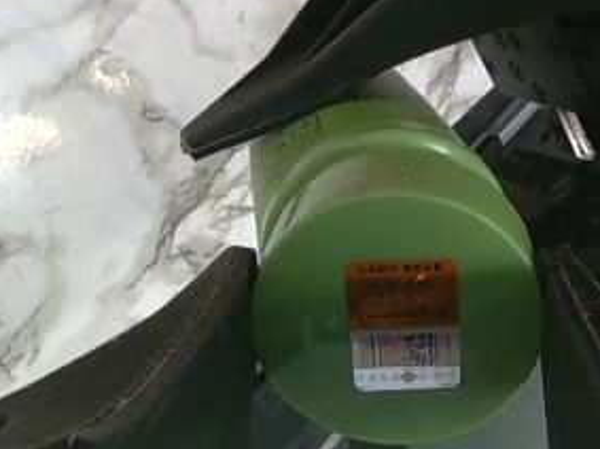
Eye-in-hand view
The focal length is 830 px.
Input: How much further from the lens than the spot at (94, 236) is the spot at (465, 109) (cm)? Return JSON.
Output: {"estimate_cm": 18.2}
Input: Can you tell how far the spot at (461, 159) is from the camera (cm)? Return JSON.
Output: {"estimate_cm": 15.0}
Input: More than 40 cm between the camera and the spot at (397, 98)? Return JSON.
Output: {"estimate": false}
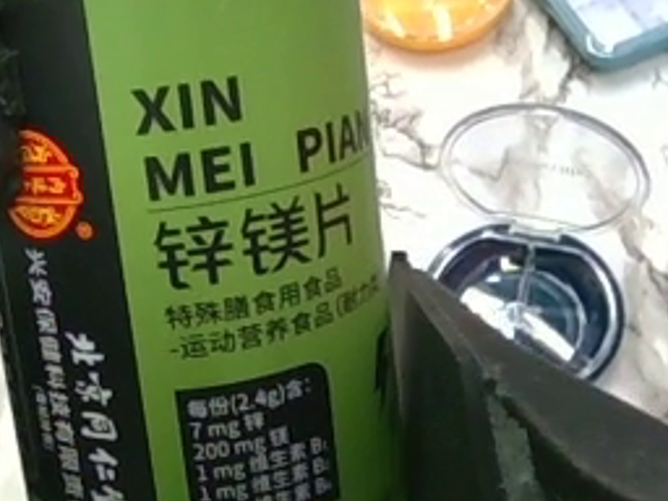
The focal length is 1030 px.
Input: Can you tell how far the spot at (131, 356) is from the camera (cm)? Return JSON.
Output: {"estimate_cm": 10.8}
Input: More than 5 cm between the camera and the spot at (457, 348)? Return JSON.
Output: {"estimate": true}
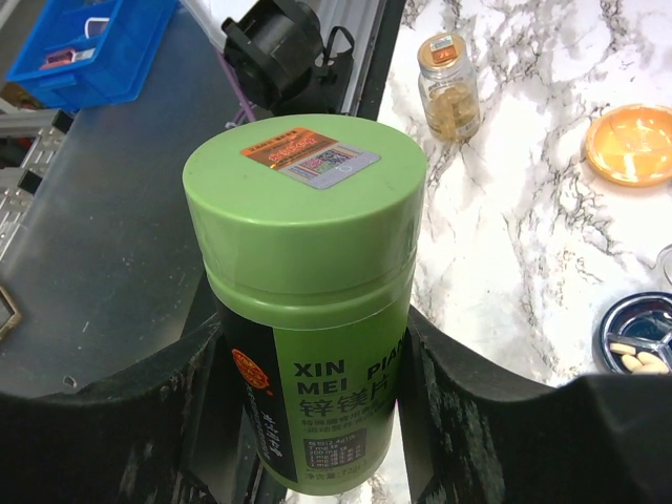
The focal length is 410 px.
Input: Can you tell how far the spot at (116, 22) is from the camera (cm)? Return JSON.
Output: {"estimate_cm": 59.8}
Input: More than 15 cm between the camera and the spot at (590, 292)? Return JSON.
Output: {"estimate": true}
